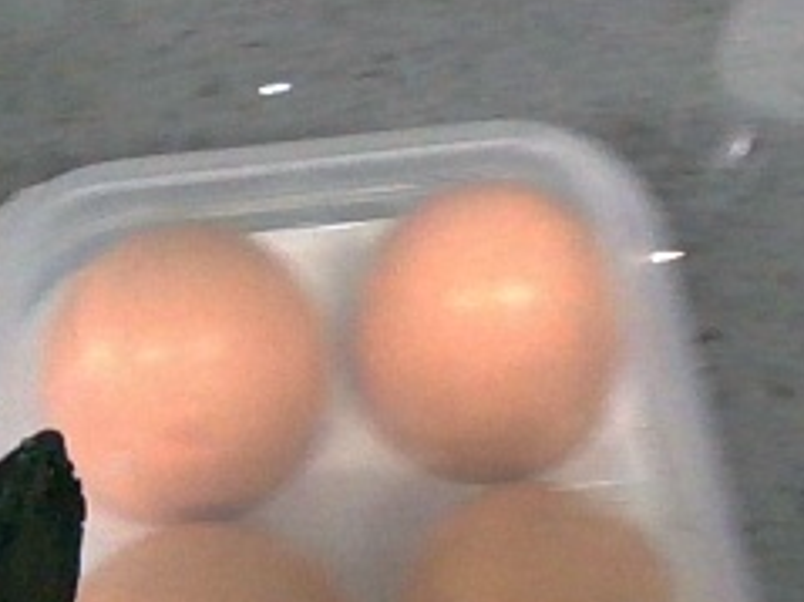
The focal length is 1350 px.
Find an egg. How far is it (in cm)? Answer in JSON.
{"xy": [183, 341], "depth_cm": 17.5}
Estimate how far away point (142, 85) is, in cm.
26.7
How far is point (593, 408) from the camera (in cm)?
18.5
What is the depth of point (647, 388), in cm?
18.8
